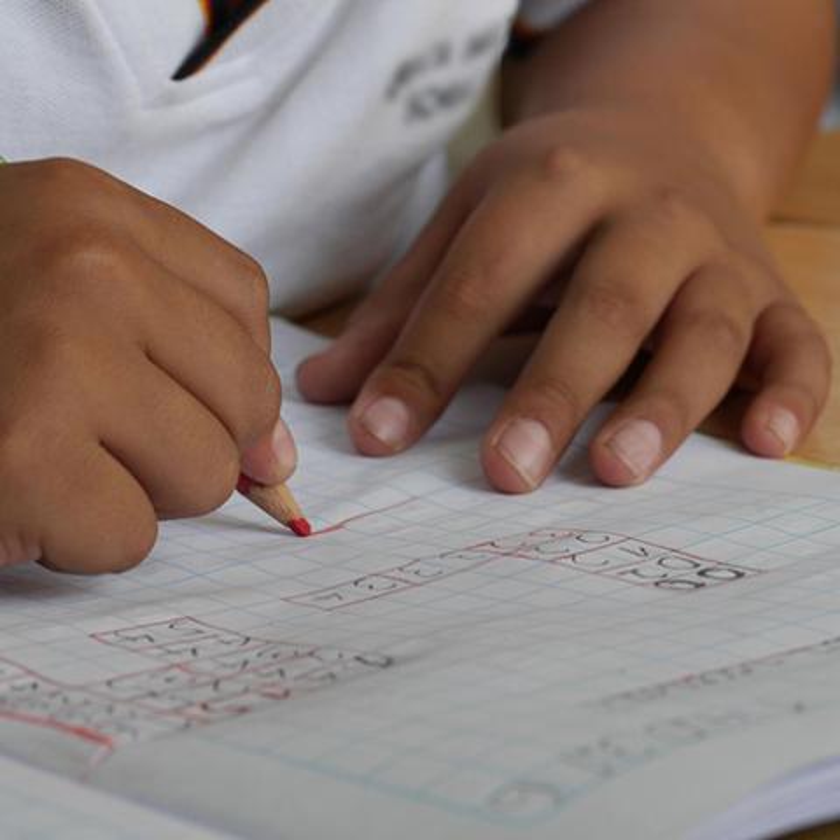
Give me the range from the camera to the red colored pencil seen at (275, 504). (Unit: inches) Roughly 25.3in
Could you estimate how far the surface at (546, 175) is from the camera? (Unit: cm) Roughly 75.4cm
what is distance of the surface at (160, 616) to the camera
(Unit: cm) Roughly 59.0cm
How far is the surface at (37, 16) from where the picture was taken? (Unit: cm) Roughly 74.3cm
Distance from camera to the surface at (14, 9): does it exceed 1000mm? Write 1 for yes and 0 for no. 0
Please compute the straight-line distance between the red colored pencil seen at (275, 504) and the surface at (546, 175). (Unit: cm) Roughly 15.6cm
